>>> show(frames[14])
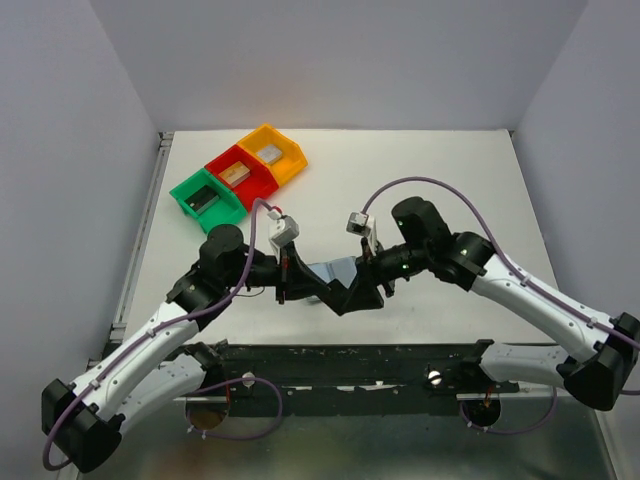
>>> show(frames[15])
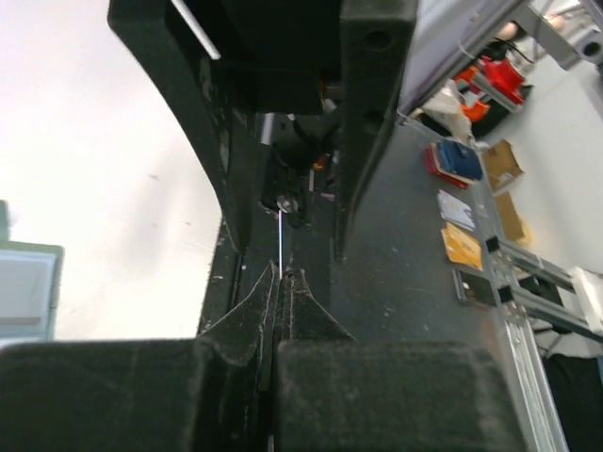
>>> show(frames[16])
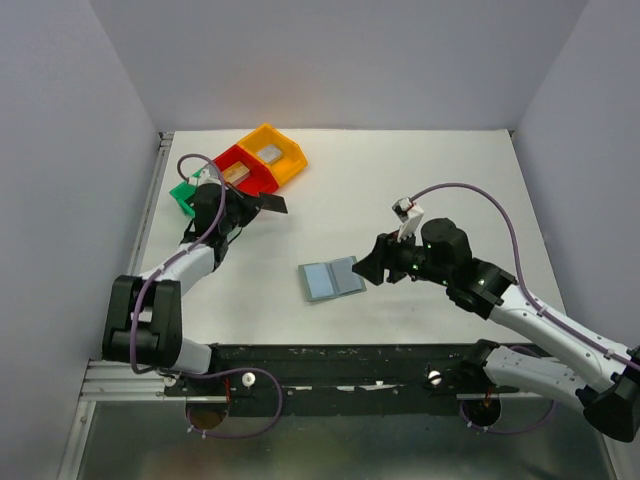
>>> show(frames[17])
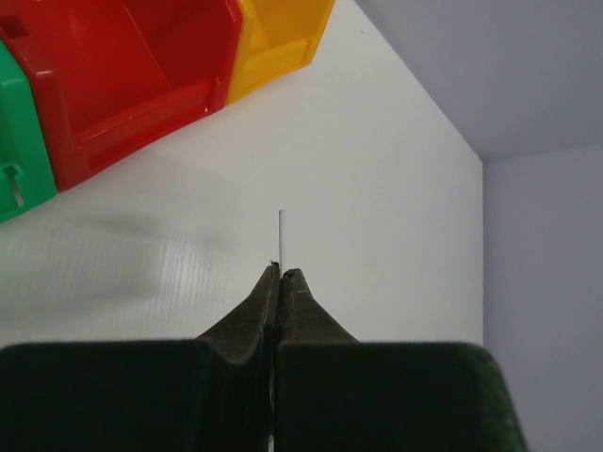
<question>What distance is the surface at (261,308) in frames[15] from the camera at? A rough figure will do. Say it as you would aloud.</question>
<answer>ninety-nine millimetres</answer>
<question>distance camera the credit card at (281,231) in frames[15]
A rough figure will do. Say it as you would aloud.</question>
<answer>four hundred eighty-two millimetres</answer>
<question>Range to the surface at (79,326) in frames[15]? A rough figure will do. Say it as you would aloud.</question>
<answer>three hundred thirteen millimetres</answer>
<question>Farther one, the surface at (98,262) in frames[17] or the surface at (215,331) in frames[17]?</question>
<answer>the surface at (98,262) in frames[17]</answer>
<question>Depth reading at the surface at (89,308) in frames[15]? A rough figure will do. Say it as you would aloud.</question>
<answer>three hundred twenty-four millimetres</answer>
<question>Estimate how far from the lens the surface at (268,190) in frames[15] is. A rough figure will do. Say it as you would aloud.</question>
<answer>four hundred ninety-seven millimetres</answer>
